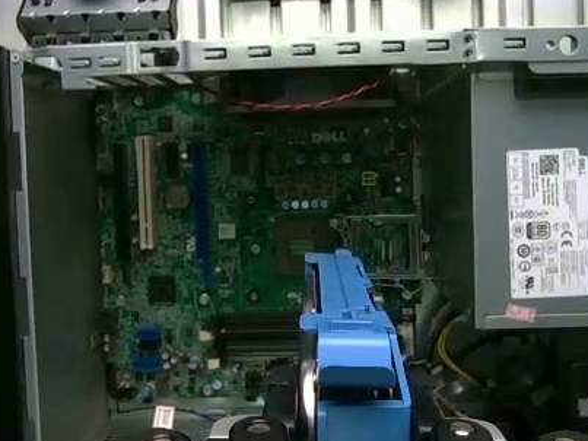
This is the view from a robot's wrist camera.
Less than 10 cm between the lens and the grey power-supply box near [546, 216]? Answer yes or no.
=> no
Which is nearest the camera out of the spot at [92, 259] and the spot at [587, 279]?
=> spot at [587, 279]
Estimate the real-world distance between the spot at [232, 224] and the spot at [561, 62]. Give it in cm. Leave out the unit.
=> 25.8
